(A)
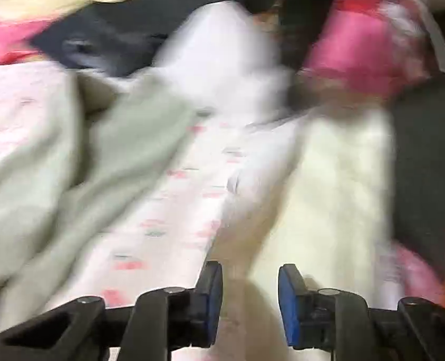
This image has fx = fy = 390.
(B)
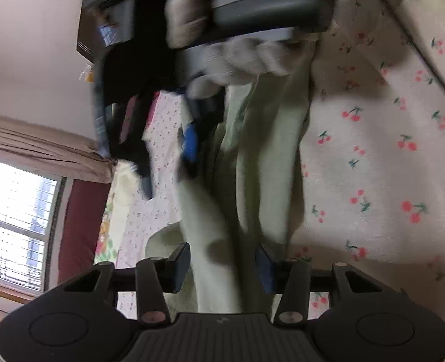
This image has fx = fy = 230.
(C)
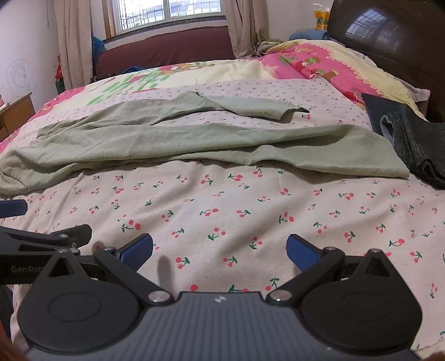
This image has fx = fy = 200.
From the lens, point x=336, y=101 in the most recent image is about 0.449 metres away.
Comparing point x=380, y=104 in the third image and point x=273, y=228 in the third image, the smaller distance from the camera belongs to point x=273, y=228 in the third image.
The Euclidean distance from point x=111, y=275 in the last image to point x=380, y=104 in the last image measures 0.602 metres.
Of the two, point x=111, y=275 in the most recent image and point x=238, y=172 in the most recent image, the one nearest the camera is point x=111, y=275 in the most recent image.
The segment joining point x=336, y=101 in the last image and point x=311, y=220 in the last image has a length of 0.426 metres.
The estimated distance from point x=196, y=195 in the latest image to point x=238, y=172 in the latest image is 0.063 metres.
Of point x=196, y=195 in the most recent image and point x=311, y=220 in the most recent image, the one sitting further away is point x=196, y=195 in the most recent image.
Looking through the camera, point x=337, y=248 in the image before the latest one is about 0.126 metres away.
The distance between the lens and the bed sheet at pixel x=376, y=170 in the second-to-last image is 0.118 metres.
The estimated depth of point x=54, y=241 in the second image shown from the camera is 1.725 metres.
